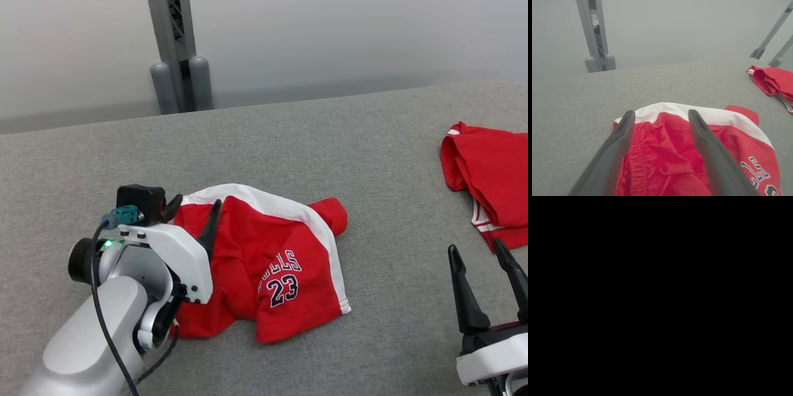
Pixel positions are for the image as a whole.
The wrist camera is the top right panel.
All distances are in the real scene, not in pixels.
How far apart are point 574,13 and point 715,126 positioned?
525 millimetres

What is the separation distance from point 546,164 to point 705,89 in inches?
12.07

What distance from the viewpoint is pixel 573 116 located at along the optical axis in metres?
0.212

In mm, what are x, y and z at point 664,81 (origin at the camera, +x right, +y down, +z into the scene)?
(5, -38, 313)

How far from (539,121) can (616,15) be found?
0.437 meters

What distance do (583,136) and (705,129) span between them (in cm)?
18.3

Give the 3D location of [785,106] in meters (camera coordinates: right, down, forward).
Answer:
(0.303, 0.021, 0.314)

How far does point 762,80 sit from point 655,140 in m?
0.341

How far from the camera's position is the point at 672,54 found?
27.46 inches

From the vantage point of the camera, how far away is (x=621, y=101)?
9.81 inches

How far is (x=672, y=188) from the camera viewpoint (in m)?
0.132

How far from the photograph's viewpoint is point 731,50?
0.822m

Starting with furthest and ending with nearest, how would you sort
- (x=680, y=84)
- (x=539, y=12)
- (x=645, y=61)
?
1. (x=645, y=61)
2. (x=539, y=12)
3. (x=680, y=84)

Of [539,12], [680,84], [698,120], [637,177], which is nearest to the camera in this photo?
[698,120]

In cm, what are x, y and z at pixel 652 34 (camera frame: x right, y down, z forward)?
(-4.1, -27.2, 58.1)

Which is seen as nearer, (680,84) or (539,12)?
(680,84)

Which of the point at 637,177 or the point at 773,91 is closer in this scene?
the point at 637,177

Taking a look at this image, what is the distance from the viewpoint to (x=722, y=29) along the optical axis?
0.689 m

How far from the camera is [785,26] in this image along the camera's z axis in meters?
0.764

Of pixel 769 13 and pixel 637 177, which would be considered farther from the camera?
pixel 769 13

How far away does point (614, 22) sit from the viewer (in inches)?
19.58

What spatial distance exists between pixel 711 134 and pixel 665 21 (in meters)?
0.589

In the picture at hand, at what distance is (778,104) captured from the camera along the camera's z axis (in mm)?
316
